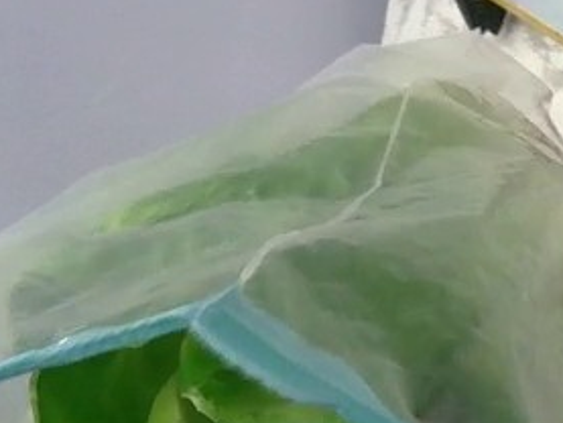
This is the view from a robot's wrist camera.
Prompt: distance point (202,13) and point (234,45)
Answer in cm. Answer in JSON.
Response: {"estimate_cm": 3.5}

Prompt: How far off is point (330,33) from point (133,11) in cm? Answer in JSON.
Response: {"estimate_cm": 15.8}

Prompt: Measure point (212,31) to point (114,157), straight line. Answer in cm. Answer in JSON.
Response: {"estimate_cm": 12.8}

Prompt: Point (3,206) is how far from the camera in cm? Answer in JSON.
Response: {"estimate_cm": 74.2}

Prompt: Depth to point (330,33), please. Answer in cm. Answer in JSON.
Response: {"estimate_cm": 77.4}

